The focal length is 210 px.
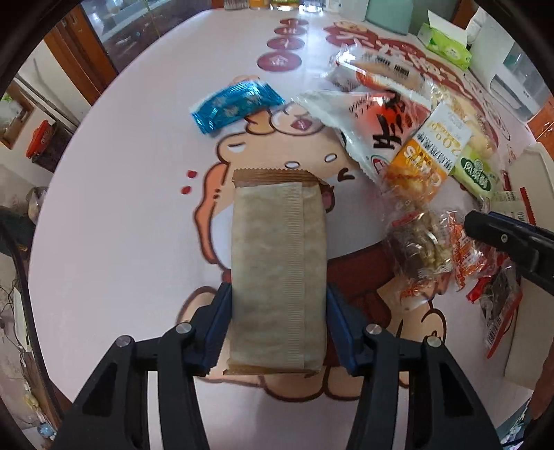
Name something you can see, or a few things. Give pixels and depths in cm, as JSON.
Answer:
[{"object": "long tan paper-wrapped snack bar", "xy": [277, 262], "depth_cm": 11.3}, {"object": "blue packet", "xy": [237, 103], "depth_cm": 15.2}]

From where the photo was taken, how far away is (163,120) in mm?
176

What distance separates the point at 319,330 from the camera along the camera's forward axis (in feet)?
0.338

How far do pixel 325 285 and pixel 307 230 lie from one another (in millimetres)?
32

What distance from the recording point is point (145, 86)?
202mm

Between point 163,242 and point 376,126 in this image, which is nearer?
point 376,126

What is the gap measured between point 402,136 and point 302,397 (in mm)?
186

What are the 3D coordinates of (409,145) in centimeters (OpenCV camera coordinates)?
(10.4, -6.9, 13.0)

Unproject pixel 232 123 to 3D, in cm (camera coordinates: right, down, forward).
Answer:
(-3.9, -9.9, 16.9)

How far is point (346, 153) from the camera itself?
0.518 ft

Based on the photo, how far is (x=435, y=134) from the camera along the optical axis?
0.411ft

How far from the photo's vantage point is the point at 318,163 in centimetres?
15.6

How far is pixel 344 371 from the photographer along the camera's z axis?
0.381 ft

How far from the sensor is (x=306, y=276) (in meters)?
0.111

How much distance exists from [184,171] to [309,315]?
0.462 feet

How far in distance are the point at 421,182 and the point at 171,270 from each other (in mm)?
193

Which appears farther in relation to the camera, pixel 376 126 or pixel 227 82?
pixel 227 82
